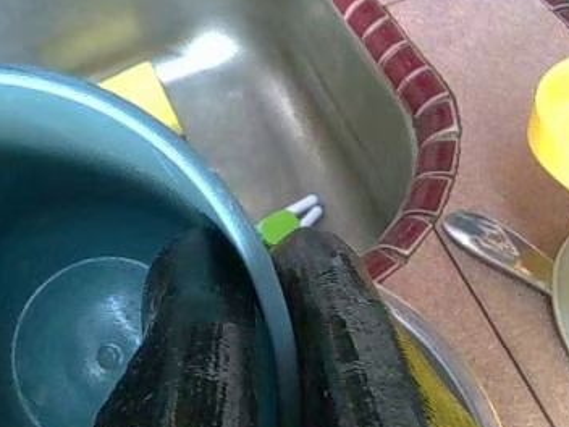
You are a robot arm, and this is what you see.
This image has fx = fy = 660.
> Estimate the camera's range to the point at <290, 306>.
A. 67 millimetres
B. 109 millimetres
A
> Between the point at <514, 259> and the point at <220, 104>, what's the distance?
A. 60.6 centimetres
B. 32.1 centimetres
B
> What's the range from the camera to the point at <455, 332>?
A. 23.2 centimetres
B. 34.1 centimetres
A
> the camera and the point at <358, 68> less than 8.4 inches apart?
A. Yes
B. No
B
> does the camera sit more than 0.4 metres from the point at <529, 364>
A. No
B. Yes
A
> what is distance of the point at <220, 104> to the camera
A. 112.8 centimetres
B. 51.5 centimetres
B
